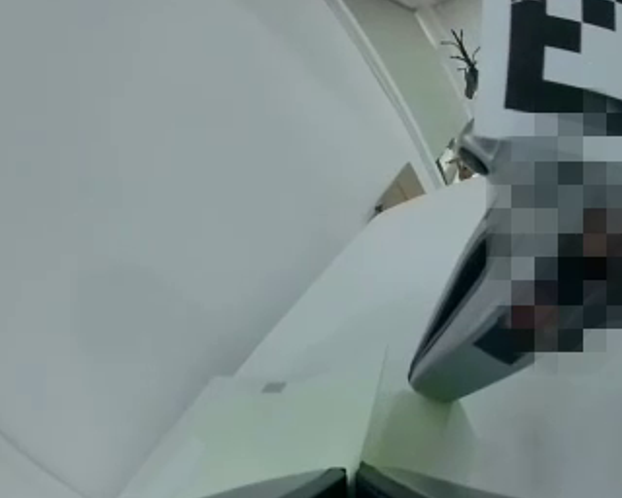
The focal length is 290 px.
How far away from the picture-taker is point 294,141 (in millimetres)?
898

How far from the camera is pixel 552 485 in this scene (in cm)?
10.5

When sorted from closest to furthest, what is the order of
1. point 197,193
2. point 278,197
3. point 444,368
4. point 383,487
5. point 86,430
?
point 383,487 < point 444,368 < point 86,430 < point 197,193 < point 278,197

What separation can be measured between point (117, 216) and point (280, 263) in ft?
1.197

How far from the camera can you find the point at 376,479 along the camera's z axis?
0.076m

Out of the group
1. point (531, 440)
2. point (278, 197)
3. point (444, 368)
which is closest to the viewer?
point (444, 368)

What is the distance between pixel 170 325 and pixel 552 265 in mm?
565

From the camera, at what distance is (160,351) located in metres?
0.481

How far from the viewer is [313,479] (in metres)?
0.080

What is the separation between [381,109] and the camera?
55.68 inches

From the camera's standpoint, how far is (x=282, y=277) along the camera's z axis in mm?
711

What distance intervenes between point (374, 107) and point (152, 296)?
49.99 inches

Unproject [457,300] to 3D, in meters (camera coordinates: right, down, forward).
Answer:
(0.078, 0.025, 0.142)

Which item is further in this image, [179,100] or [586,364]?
[179,100]

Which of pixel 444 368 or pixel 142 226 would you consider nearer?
pixel 444 368

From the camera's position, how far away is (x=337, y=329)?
40.5 cm

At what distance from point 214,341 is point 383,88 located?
1548mm

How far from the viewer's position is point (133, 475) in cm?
36.6

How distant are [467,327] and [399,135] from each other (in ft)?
5.143

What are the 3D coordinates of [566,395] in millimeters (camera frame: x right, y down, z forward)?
(191, 100, 149)

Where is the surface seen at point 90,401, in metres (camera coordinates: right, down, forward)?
(-0.368, 0.221, 0.380)

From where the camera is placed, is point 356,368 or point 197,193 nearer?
point 356,368

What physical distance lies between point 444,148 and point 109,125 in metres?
2.989
